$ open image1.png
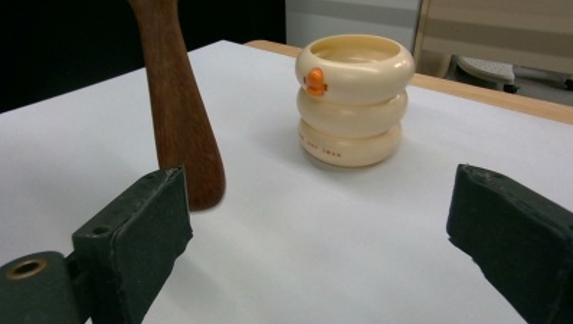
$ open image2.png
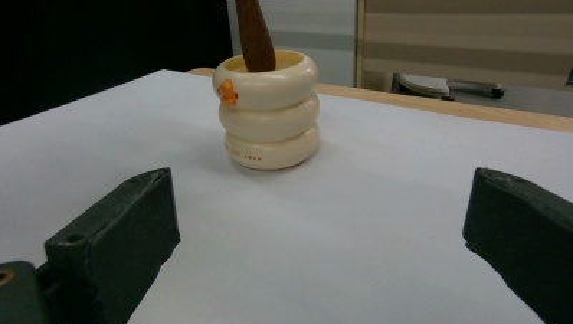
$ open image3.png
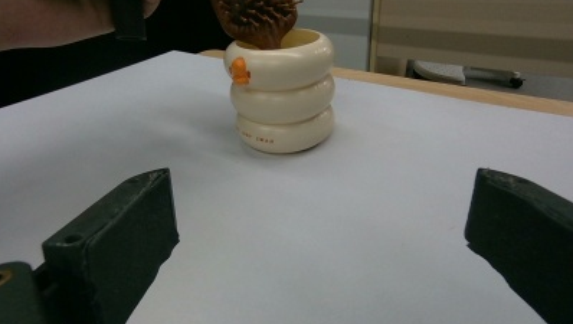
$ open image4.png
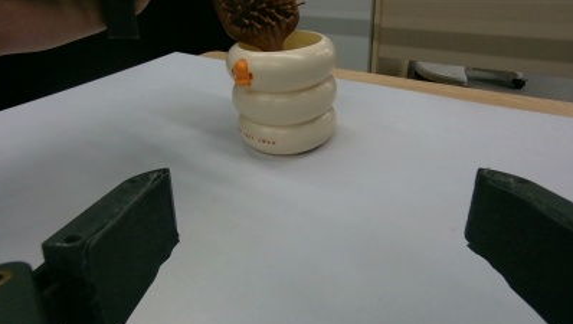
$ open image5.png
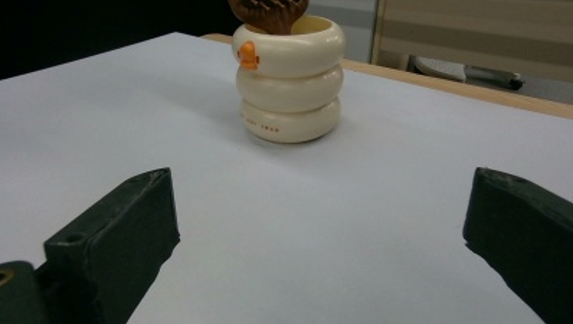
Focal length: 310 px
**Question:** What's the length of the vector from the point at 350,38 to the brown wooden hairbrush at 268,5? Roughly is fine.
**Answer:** About 53 inches.

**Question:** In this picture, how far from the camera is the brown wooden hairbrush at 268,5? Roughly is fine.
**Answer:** About 11 inches.

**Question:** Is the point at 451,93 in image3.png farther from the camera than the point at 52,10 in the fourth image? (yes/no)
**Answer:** Yes.

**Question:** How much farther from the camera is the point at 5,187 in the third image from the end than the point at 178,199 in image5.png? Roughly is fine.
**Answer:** 2 inches.

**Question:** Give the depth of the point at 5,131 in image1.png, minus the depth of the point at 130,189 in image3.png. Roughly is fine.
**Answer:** 12 inches.

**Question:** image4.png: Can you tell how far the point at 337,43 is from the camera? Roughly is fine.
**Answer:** About 60 inches.

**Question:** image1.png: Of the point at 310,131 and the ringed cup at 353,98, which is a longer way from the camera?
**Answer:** The point at 310,131.

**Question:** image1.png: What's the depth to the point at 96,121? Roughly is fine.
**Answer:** About 16 inches.

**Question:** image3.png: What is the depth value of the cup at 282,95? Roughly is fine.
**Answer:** About 11 inches.

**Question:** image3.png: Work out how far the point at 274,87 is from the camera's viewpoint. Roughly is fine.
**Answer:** About 10 inches.

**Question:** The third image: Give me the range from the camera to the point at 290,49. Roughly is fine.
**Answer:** About 10 inches.

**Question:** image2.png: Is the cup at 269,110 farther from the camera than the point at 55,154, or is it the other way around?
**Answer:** The point at 55,154.

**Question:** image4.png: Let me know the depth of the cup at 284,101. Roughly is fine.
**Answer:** About 11 inches.

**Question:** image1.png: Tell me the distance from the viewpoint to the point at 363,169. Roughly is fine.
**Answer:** About 12 inches.

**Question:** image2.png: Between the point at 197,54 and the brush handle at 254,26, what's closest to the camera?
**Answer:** The brush handle at 254,26.

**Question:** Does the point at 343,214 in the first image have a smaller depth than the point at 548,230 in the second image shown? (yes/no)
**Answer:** No.

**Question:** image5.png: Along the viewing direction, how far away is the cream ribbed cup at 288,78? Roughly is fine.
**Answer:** About 10 inches.

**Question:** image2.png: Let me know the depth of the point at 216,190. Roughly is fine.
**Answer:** About 12 inches.

